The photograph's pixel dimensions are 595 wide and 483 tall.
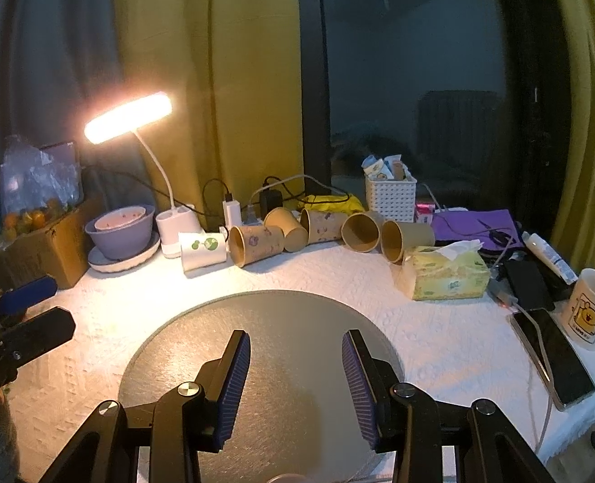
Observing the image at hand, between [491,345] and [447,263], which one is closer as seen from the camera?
[491,345]

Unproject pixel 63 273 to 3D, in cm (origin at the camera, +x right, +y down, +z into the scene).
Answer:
(-45.8, 5.1, 39.9)

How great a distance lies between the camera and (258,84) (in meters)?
0.480

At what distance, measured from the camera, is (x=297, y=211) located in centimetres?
62.6

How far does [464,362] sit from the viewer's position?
25.2 centimetres

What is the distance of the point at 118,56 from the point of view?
0.376 meters

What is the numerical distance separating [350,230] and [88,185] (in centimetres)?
62.2

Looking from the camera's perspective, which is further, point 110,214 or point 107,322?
point 110,214

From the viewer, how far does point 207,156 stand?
21.73 inches

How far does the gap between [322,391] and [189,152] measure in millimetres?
492

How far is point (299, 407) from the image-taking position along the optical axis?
0.229 meters

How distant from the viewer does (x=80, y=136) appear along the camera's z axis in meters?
0.487

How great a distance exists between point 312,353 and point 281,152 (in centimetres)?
42.0

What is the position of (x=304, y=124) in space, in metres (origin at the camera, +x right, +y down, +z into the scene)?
(0.015, -0.263, 0.586)

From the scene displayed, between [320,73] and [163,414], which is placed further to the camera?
[320,73]

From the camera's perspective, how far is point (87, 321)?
13.34 inches

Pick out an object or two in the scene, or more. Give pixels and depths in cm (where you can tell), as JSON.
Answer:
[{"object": "lit desk lamp", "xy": [130, 117], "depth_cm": 35.5}, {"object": "paper cups", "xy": [254, 244], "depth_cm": 46.1}, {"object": "round grey mat", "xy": [254, 330]}, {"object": "white paper cup", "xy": [203, 249], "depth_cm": 46.1}]

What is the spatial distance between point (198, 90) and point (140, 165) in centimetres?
20.2
